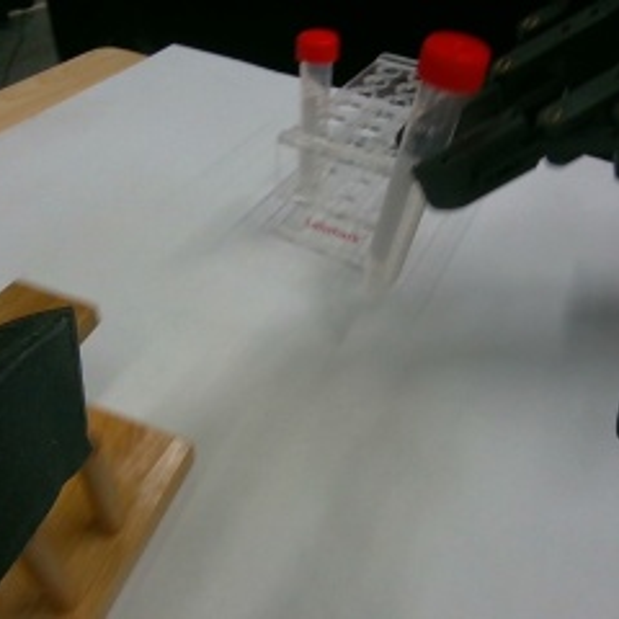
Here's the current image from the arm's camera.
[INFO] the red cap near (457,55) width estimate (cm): 2.0
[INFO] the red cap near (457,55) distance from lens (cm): 16.8
